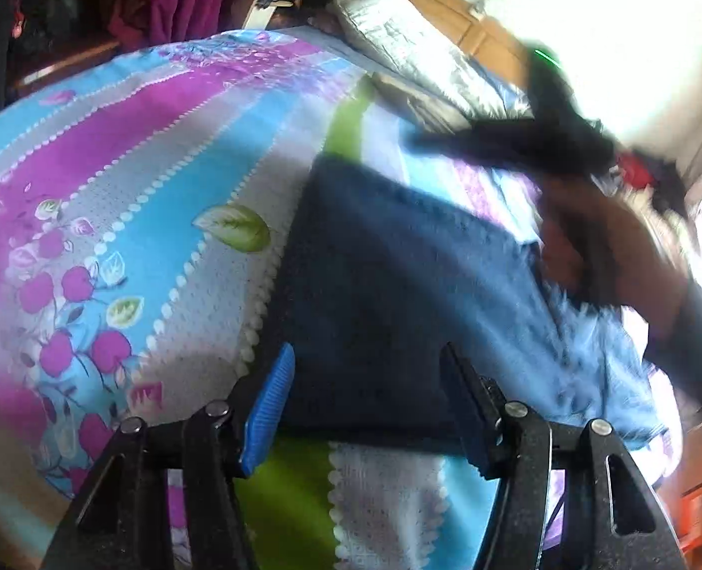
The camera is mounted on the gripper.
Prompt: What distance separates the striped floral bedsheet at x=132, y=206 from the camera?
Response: about 13.8 centimeters

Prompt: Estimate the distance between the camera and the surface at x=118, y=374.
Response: about 9.6 centimeters

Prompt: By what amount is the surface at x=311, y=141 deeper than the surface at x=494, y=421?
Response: about 20.0 centimeters

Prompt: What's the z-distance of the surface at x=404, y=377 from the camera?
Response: about 15.5 centimeters

